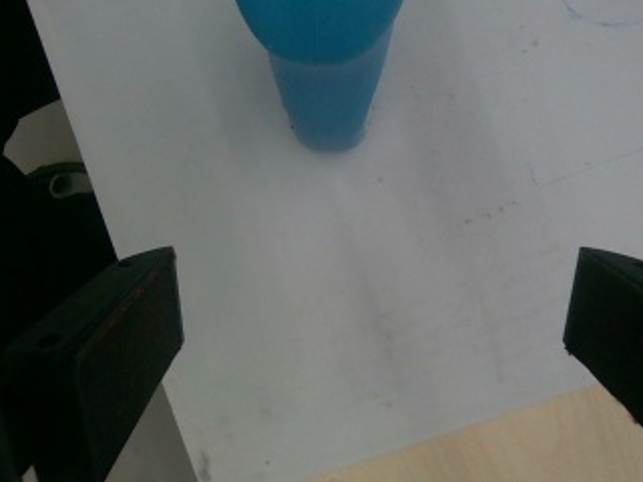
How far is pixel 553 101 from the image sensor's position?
254 millimetres

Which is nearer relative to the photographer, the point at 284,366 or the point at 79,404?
the point at 79,404

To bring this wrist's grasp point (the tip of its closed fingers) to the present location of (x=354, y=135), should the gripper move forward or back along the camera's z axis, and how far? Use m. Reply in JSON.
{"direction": "forward", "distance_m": 0.113}

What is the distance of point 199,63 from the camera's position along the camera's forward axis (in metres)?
0.263

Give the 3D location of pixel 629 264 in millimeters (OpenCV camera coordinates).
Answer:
(60, 5, 83)

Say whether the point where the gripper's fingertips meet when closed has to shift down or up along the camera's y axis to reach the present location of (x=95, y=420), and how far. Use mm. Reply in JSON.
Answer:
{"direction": "down", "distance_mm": 18}

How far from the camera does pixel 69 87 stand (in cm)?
26.7

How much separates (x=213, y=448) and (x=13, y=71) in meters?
0.456

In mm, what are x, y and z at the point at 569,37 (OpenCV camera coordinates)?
(147, -120, 253)

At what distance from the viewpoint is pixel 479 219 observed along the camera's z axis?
0.257 m

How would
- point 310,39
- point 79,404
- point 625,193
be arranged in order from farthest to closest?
point 625,193 → point 310,39 → point 79,404

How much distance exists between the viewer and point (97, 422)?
0.065 metres

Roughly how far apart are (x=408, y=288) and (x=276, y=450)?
127 mm

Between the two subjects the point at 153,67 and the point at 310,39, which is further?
the point at 153,67

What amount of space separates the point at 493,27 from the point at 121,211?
24.8 centimetres

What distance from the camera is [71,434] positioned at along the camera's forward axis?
61mm

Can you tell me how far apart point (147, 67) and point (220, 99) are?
0.048 meters

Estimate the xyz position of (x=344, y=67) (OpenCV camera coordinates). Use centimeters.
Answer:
(0.7, -4.9, 12.4)

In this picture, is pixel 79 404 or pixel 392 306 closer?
pixel 79 404

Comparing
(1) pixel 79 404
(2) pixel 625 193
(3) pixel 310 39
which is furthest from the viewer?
(2) pixel 625 193

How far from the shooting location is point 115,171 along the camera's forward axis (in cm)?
26.6

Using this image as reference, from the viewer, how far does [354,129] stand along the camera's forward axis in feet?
0.694

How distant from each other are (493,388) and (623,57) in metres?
0.211

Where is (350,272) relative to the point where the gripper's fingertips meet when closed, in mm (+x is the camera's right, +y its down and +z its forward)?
(6, 10, 148)

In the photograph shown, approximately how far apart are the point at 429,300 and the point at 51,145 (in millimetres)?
910

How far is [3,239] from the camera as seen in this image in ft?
1.419

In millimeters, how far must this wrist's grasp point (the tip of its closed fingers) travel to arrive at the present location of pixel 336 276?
149
